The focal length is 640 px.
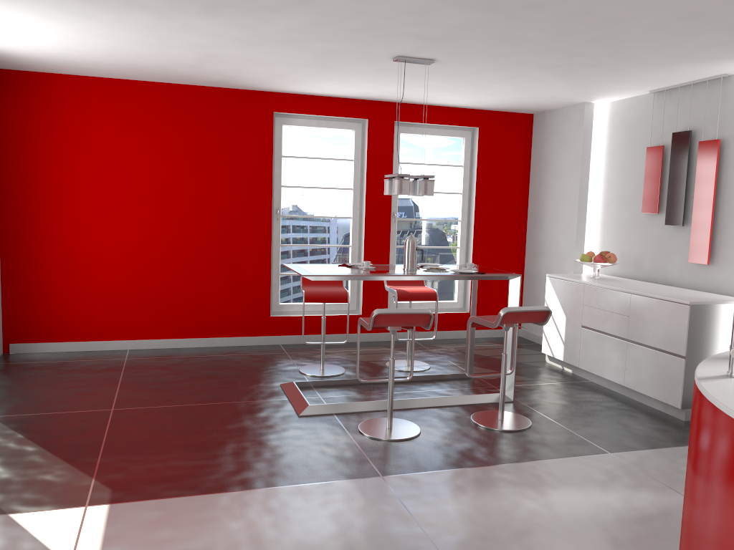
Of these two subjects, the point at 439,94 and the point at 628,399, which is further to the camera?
the point at 439,94

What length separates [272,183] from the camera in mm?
6641

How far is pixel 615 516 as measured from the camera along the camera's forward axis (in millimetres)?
3129

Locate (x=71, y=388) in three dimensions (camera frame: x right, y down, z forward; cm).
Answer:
(-229, 88, 493)

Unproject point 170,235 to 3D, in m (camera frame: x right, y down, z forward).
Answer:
(-1.94, -0.39, 6.27)

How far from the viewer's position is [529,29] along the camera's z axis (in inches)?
154

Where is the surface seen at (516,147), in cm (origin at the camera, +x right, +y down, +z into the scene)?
(171, -146, 729)

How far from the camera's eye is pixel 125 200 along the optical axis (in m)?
6.11

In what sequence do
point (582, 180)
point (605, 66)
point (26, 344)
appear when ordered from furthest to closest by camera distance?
point (582, 180) > point (26, 344) > point (605, 66)

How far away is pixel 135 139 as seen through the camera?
20.0ft

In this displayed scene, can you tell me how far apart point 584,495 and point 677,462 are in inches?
34.2

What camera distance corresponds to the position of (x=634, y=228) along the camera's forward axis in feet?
19.8

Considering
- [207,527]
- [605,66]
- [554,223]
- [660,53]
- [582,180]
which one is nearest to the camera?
[207,527]

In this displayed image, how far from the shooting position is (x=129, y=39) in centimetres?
450

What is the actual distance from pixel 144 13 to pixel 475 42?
2.12 meters

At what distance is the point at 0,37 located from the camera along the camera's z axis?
15.0 feet

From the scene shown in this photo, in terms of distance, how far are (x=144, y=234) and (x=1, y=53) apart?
1928 millimetres

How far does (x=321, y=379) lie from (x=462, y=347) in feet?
6.59

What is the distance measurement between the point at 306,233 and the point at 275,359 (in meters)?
1.48

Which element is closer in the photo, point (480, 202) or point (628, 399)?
point (628, 399)

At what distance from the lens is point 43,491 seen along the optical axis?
3197 millimetres

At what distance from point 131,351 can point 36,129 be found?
2.23 metres
